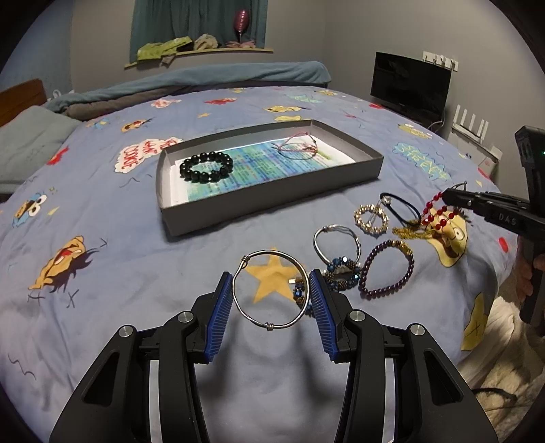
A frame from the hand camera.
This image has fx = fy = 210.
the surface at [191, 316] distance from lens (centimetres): 7.5
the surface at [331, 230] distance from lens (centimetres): 20.5
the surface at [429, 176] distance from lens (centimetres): 32.6
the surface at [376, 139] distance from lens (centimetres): 42.3
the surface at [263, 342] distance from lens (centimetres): 13.4
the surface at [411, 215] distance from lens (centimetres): 22.1
